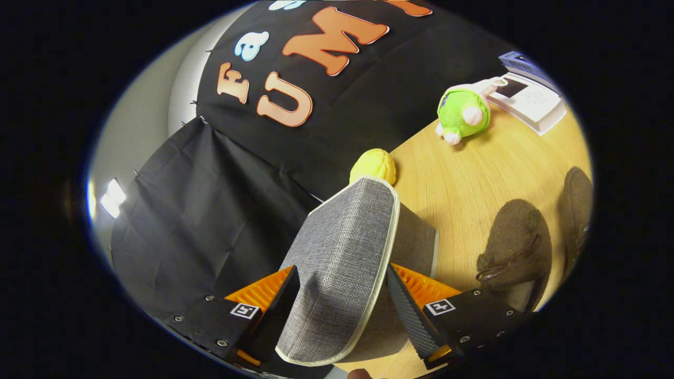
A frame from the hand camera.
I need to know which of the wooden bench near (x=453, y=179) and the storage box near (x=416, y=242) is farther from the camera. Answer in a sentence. The wooden bench is further.
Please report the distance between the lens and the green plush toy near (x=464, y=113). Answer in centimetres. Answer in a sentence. It's roughly 22.3 centimeters from the lens.
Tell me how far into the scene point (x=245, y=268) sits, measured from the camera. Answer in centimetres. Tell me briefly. Roughly 74.0 centimeters.
